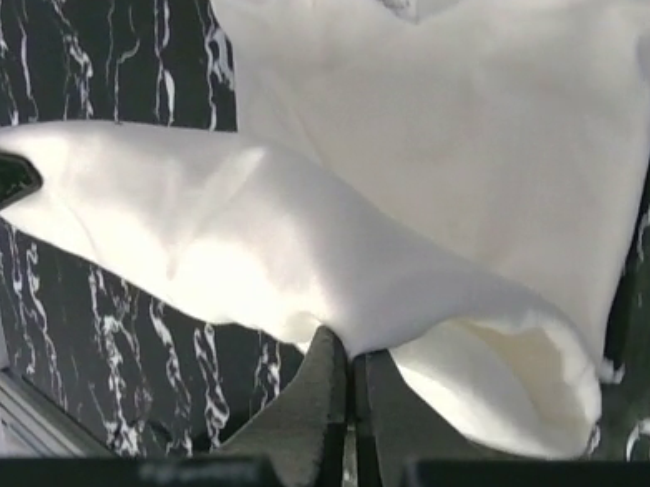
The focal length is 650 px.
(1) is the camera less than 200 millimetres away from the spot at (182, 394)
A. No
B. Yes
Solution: A. No
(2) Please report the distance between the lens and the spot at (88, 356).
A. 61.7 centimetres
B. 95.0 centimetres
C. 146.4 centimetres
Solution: A. 61.7 centimetres
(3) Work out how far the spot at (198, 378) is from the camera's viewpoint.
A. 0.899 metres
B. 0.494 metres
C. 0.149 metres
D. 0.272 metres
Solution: B. 0.494 metres
